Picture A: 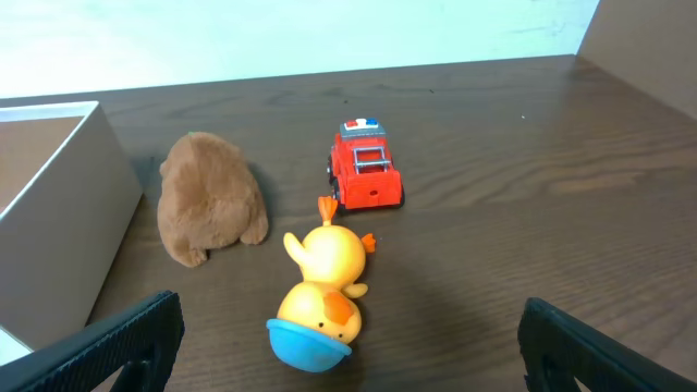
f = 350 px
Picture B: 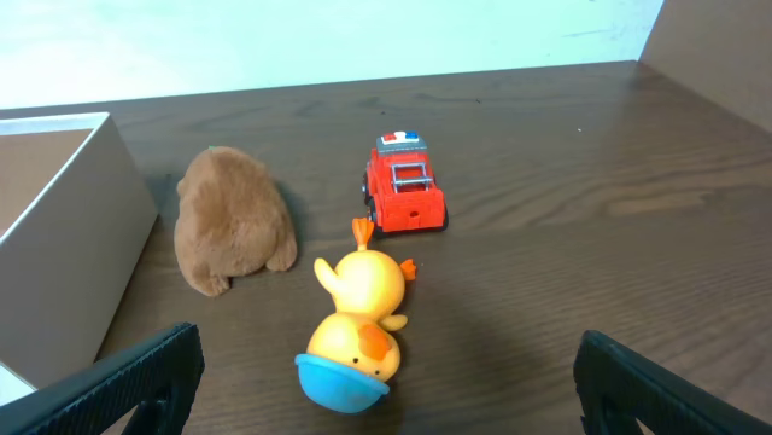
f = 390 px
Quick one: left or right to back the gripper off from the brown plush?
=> right
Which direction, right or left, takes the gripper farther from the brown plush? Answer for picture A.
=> right
